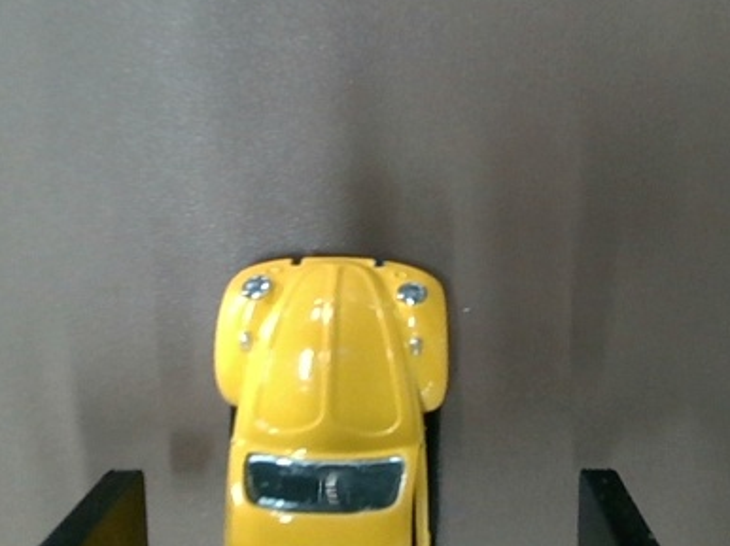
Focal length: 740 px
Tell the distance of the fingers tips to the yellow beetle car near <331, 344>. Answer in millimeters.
About 43 millimeters
